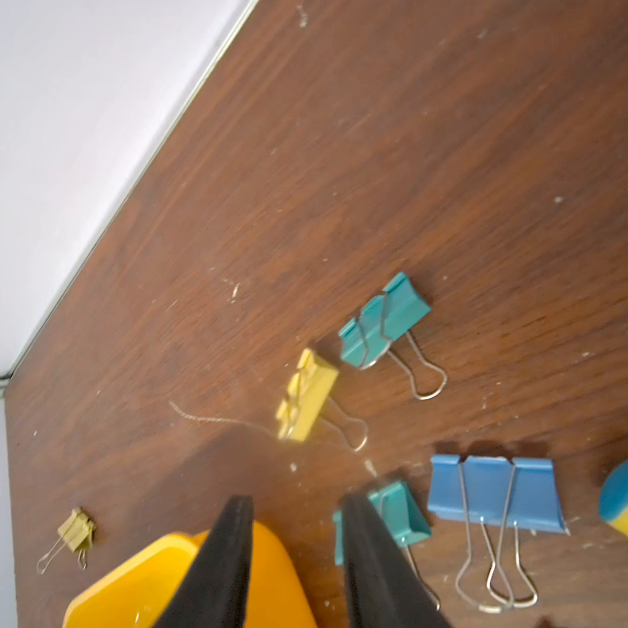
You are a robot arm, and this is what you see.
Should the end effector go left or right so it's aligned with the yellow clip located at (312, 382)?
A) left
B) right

B

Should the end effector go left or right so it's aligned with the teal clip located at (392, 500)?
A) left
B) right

B

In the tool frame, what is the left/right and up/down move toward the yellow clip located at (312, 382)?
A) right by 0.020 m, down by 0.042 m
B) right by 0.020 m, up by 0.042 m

A

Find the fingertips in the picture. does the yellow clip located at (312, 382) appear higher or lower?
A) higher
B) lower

A

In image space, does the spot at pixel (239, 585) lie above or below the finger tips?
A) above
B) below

B

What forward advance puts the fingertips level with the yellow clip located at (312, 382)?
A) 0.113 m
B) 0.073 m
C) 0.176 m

A

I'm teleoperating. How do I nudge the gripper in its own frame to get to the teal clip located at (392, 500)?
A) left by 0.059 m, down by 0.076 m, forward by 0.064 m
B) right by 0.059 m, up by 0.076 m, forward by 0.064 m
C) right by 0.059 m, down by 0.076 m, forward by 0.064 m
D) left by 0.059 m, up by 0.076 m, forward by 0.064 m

C

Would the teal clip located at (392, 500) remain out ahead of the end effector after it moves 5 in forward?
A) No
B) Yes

A

